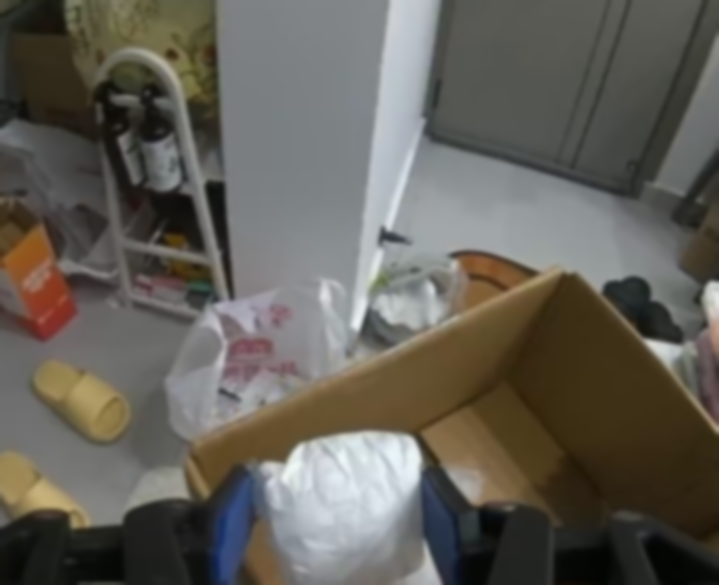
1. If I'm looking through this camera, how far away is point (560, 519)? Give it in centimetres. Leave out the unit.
27.8
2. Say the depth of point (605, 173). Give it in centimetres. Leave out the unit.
173.3
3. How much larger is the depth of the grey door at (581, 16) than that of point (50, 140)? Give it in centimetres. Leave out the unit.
32.9
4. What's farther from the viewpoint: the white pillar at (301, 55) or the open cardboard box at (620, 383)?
white pillar
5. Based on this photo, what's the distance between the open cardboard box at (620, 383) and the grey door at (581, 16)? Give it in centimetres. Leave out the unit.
150.2
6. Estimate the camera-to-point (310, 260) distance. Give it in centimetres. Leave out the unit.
104.2
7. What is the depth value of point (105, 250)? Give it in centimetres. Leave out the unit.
112.7
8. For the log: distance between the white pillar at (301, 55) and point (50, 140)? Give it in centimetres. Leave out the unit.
66.4
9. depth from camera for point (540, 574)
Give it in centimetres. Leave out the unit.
7.4
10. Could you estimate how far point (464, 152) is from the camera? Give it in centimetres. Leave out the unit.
179.2
